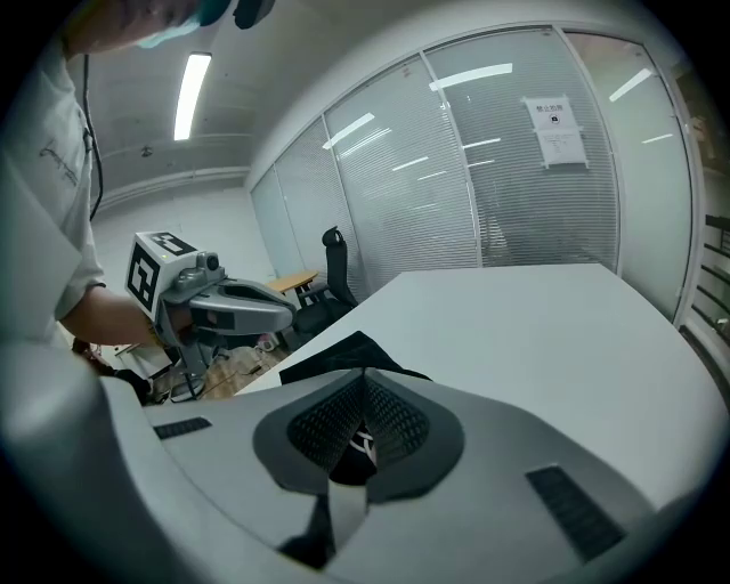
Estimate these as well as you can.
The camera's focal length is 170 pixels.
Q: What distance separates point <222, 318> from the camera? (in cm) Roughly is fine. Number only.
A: 13
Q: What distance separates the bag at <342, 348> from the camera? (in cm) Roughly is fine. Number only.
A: 41
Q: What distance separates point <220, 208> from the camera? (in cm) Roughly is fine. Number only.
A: 224
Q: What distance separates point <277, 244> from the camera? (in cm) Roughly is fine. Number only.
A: 250
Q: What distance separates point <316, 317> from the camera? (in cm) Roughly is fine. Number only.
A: 136
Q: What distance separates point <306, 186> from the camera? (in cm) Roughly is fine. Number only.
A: 173
